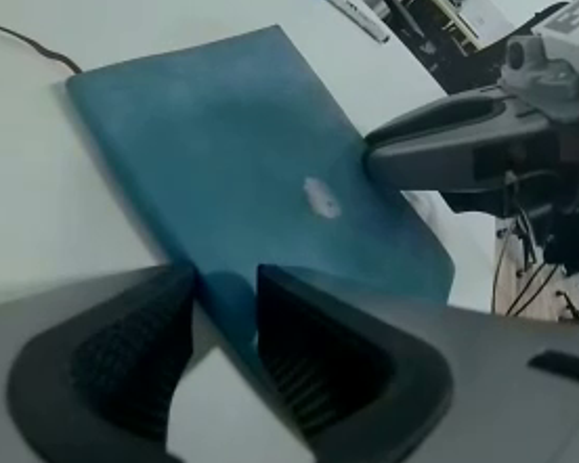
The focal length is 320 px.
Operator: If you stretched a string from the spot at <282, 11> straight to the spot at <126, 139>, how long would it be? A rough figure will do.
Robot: 22 cm.
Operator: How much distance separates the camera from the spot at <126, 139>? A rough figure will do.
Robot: 11 cm.
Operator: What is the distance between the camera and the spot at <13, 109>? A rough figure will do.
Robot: 8 cm.
